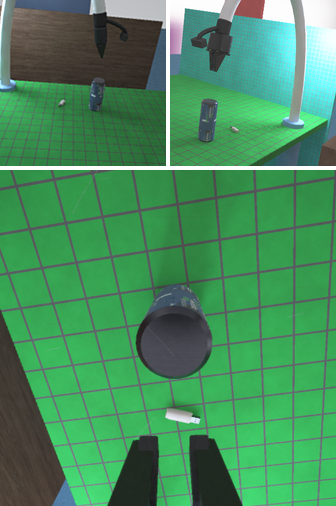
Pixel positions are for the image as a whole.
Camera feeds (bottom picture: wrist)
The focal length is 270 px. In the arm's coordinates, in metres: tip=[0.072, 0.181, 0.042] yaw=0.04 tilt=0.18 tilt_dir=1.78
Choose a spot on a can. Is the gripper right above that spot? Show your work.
Can: at (174, 334)
Where the gripper would land: (176, 348)
Error right in the picture ≈ -0.002 m
Error up in the picture ≈ 0.010 m
Picture right, in the arm's axes = (cos(yaw), sin(yaw)) = (cos(0.04), sin(0.04)) = (0.999, 0.040)
Picture up, in the arm's axes = (-sin(yaw), cos(yaw)) = (-0.040, 0.999)
Move = error right × picture right + error up × picture up = -0.002 × (0.999, 0.040) + 0.010 × (-0.040, 0.999) = (-0.002, 0.010) m
Goal = tip + move = (0.072, 0.181) + (-0.002, 0.010) = (0.070, 0.191) m
Distance to move = √((-0.002)² + 0.010²) = 0.010 m
Lined up (within 0.02 m)? 0.010 < 0.02, so yes
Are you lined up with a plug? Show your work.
Plug: at (181, 415)
Where the gripper would land: (176, 348)
Error right in the picture ≈ 0.005 m
Error up in the picture ≈ -0.135 m
Picture right, in the arm's axes = (cos(yaw), sin(yaw)) = (cos(0.04), sin(0.04)) = (0.999, 0.040)
Picture up, in the arm's axes = (-sin(yaw), cos(yaw)) = (-0.040, 0.999)
Move = error right × picture right + error up × picture up = 0.005 × (0.999, 0.040) + (-0.135) × (-0.040, 0.999) = (0.010, -0.135) m
Goal = tip + move = (0.072, 0.181) + (0.010, -0.135) = (0.082, 0.046) m
Distance to move = √(0.010² + (-0.135)²) = 0.135 m
Lined up (within 0.02 m)? 0.135 ≥ 0.02, so no
